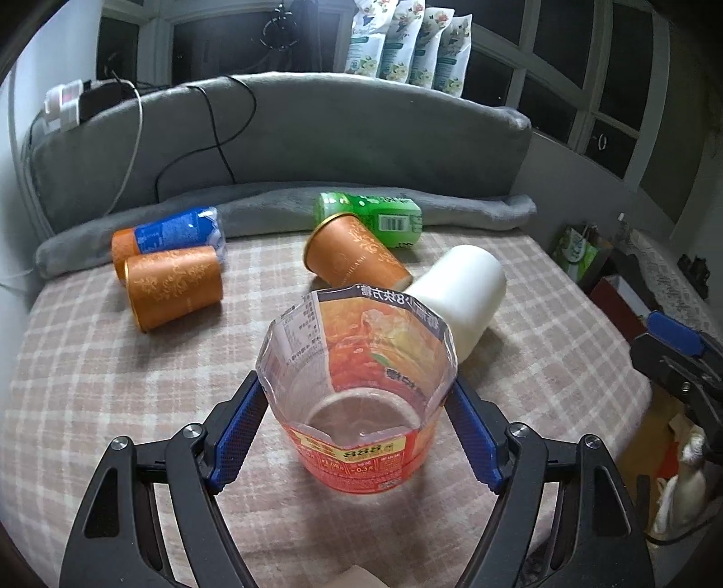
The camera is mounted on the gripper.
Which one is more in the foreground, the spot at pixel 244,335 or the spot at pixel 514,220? the spot at pixel 244,335
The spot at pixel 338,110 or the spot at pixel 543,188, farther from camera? the spot at pixel 543,188
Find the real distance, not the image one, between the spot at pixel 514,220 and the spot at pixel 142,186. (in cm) approx. 57.4 cm
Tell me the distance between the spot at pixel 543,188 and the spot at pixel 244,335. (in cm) approx. 61.8 cm
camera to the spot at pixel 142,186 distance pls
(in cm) approx. 26.8 cm
